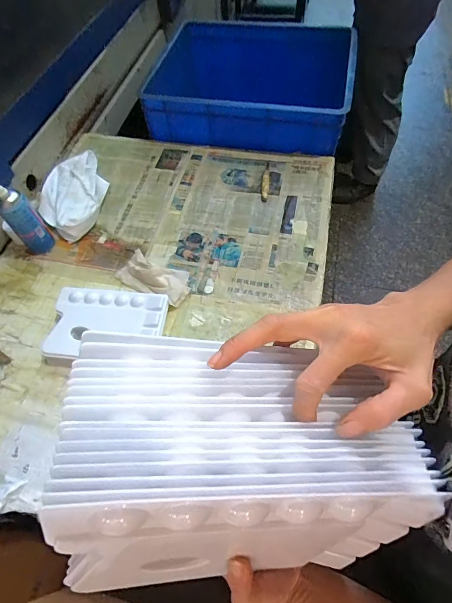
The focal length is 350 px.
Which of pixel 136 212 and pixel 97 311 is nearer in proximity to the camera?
pixel 97 311

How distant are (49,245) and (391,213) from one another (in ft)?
5.027

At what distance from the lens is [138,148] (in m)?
1.061

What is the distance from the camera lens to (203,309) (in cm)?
76.7

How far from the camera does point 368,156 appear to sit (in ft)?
5.247

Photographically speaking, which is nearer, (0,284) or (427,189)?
(0,284)

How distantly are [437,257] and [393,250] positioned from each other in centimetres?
18.8

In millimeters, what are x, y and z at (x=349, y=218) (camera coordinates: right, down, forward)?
(609, -407, 1712)

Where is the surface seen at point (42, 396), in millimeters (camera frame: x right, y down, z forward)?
(-357, 185, 678)

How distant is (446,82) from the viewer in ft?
7.018

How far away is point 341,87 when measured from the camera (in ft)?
4.262

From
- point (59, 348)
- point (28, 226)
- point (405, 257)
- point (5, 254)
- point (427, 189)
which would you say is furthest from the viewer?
point (427, 189)

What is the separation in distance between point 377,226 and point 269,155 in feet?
2.974

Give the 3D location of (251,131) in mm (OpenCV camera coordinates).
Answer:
(71, -477, 978)

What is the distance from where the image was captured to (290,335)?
0.758 ft

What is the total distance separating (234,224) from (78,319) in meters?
0.432

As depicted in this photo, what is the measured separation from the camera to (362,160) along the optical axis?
5.306ft

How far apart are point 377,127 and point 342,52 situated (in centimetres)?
45.4

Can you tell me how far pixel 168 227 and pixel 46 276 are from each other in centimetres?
31.6

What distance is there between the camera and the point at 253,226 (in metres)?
0.875

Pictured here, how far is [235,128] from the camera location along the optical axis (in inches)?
38.56

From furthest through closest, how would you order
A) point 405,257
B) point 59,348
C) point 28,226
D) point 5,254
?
point 405,257 > point 5,254 > point 28,226 > point 59,348
